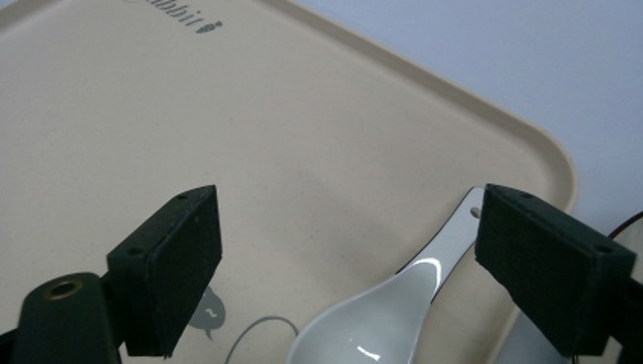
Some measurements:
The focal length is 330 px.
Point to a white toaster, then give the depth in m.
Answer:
Not in frame
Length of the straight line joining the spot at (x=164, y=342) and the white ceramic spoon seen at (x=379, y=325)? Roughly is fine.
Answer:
0.10 meters
